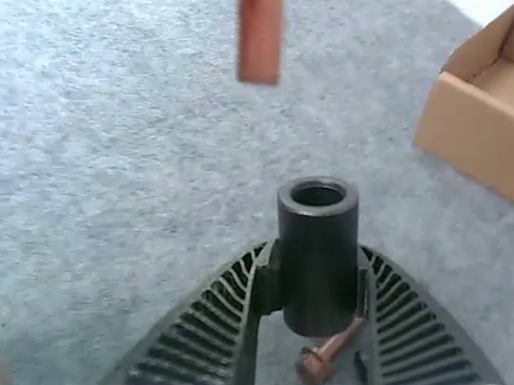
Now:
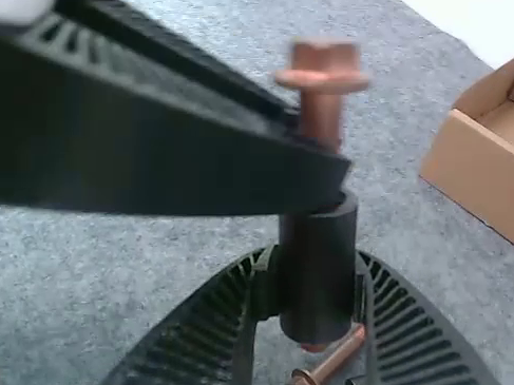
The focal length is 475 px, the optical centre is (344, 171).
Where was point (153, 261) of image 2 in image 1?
[153, 254]
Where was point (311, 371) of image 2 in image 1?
[320, 348]
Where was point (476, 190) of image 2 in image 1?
[471, 153]
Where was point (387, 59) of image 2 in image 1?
[373, 29]
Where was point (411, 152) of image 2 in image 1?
[403, 121]
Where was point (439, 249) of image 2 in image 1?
[438, 216]
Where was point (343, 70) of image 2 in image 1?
moved
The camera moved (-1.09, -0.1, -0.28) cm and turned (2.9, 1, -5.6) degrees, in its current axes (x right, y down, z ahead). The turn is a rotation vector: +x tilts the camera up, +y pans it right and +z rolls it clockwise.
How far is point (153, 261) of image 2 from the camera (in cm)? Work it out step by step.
Match in image 1: (153, 254)
Lens distortion: small
Without the rotation = (153, 254) rotated by (-2.9, -1, 5.6) degrees = (133, 260)
Parallax in x = 133 − 153 = -20 px
Pixels from centre = 133 − 344 = -211 px
Depth = (focal length × move right − pixels from centre × move ahead) / parallax = (475 × (-1.09) − (-211) × (-0.28)) / (-20) = (-517.75 − 59.08) / (-20) = -576.83 / (-20) = 28.8 cm
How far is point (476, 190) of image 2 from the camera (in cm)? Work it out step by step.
Match in image 1: (471, 153)
Lens distortion: small
Without the rotation = (471, 153) rotated by (-2.9, -1, 5.6) degrees = (462, 189)
Parallax in x = 462 − 476 = -14 px
Pixels from centre = 462 − 344 = 118 px
Depth = (focal length × move right − pixels from centre × move ahead) / parallax = (475 × (-1.09) − 118 × (-0.28)) / (-14) = (-517.75 − (-33.04)) / (-14) = -484.71 / (-14) = 34.6 cm
